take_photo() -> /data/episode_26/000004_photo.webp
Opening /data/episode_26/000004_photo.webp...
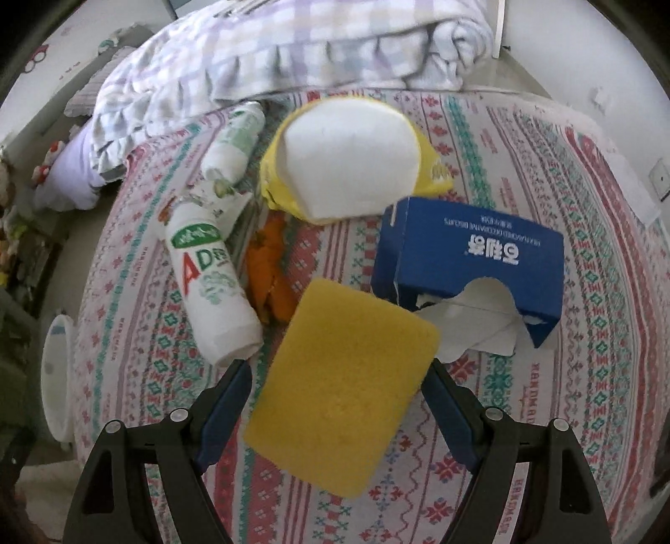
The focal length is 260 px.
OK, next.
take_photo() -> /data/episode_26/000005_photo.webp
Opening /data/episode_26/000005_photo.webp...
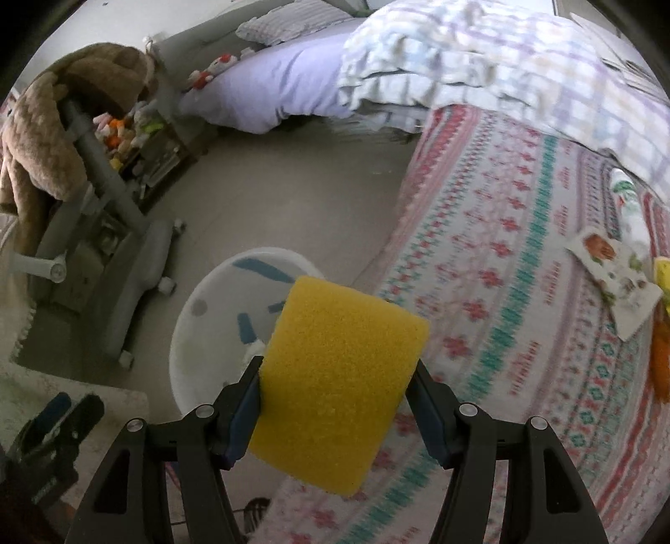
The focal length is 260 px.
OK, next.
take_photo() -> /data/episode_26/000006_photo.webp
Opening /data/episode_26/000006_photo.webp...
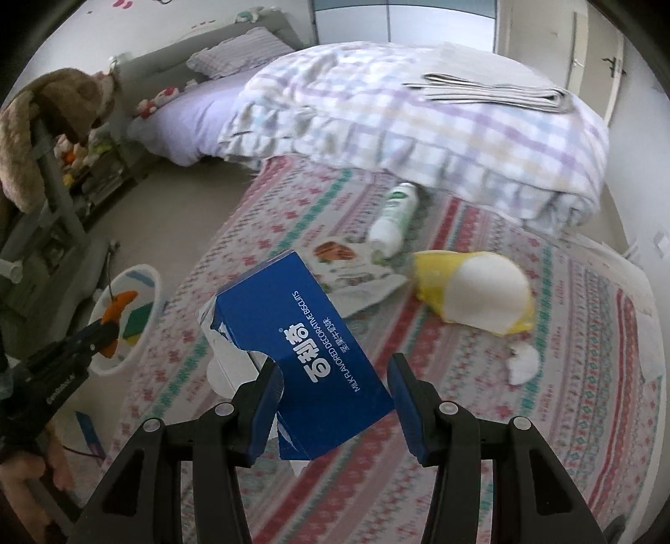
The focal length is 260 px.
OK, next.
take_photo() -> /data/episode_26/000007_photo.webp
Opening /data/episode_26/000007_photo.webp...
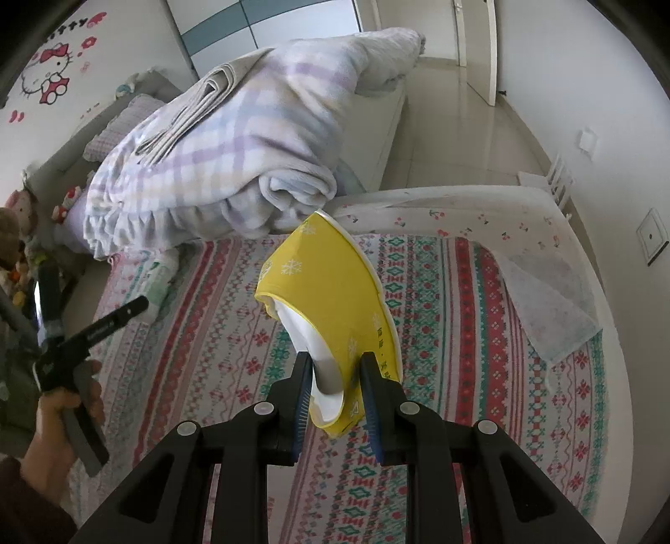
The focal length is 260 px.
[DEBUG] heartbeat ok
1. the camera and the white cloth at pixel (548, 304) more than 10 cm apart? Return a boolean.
true
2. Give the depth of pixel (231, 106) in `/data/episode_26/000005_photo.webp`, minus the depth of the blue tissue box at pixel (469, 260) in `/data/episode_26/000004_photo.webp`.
63.5 cm
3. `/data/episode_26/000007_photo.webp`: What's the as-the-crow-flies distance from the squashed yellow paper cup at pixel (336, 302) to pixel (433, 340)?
around 12.2 cm
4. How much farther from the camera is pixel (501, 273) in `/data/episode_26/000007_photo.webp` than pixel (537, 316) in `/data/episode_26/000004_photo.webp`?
10.3 cm
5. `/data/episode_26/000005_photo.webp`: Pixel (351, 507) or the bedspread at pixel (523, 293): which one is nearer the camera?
pixel (351, 507)
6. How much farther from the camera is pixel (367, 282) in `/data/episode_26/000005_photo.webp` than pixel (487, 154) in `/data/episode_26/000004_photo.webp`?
37.6 cm
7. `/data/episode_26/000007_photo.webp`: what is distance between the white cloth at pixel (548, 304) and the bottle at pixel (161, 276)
around 43.8 cm
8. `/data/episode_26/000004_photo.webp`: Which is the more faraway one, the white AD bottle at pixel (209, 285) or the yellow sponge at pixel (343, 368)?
the white AD bottle
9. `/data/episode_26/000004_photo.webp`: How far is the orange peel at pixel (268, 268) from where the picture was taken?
around 14.4 cm
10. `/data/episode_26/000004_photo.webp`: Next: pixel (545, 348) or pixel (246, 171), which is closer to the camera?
pixel (545, 348)
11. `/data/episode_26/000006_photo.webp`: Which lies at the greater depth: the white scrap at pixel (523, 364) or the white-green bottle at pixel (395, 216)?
the white-green bottle
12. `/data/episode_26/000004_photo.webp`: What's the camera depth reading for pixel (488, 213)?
around 10.8 cm
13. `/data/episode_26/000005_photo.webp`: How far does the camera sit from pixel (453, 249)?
around 17.6 cm
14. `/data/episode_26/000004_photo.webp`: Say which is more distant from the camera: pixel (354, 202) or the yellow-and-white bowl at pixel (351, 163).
pixel (354, 202)
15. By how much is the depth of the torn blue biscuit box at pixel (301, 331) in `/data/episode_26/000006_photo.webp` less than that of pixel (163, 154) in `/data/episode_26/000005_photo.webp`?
95.2 cm
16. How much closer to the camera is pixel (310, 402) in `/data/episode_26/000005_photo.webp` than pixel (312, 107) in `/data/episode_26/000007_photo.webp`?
8.8 cm
